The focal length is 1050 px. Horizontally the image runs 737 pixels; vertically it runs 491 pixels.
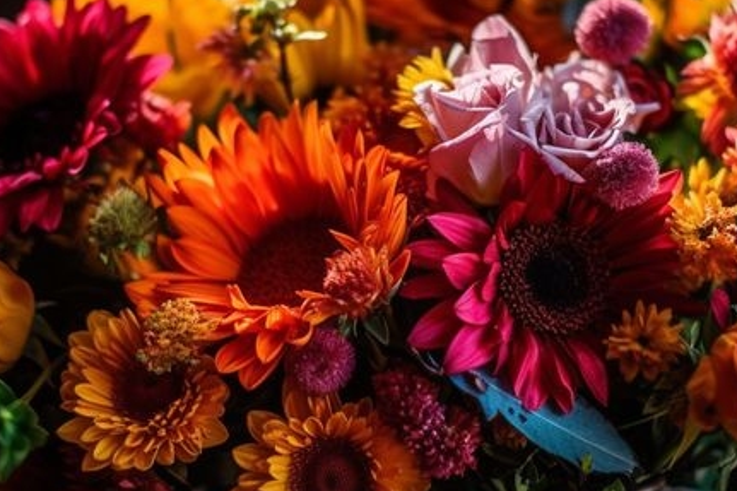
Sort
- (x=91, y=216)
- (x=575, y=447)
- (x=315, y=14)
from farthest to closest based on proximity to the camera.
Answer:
(x=315, y=14) → (x=91, y=216) → (x=575, y=447)

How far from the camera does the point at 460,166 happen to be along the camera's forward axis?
0.51 meters

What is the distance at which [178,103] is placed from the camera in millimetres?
657

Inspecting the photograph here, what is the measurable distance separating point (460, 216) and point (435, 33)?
0.74 ft

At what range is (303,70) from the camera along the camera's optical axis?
25.6 inches

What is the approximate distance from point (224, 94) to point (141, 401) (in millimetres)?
248

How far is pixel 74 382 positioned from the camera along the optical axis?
52 cm

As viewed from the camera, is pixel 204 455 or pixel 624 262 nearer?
pixel 624 262

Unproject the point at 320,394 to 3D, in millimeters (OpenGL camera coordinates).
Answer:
(-22, -70, -497)

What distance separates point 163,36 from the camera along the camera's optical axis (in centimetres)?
71

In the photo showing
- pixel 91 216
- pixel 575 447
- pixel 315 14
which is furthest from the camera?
pixel 315 14

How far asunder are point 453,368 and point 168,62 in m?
0.25

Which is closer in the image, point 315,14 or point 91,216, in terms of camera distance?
point 91,216

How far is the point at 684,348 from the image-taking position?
0.46 m

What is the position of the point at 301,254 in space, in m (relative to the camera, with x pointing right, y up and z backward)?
(-0.04, 0.00, -0.56)

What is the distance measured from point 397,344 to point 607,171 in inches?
5.2

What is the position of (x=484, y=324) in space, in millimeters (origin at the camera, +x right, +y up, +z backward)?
(54, -36, -486)

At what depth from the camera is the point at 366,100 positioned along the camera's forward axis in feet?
1.95

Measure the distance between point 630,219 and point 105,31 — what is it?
0.32 m

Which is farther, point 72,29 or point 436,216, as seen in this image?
point 72,29

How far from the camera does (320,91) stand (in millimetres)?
673

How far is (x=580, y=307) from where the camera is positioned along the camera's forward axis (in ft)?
1.67

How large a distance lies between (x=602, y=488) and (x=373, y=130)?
0.22 meters
